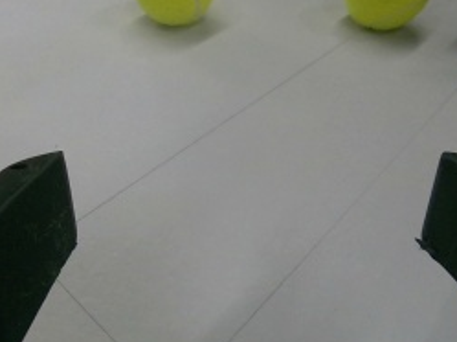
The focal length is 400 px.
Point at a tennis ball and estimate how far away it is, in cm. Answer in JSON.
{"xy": [173, 4], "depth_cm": 29.2}
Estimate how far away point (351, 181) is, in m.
0.21
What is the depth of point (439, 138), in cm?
23.9
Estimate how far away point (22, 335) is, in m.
0.08
